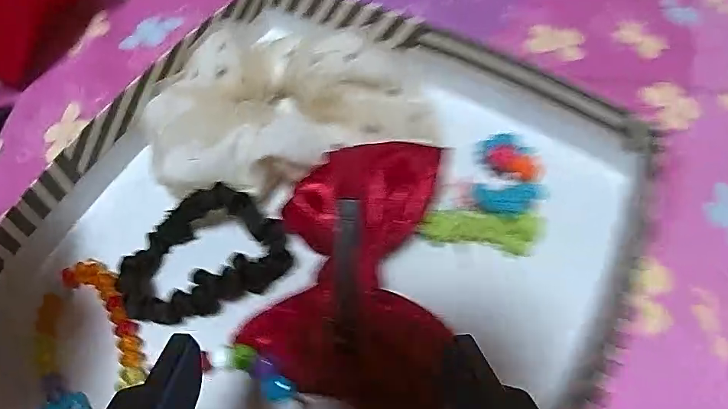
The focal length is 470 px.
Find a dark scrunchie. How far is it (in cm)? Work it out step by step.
Pixel: (243, 277)
Edges: (177, 205), (221, 306)
Size in pixels = √((221 - 177)² + (306 - 205)²) = 110 px
True size ≈ 4.5 cm
Distance = focal length × true size / size in pixels = 470 × 4.5 / 110 = 19.2 cm
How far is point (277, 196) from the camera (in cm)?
19.2
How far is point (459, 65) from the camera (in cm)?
21.4
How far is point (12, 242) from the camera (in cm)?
18.3
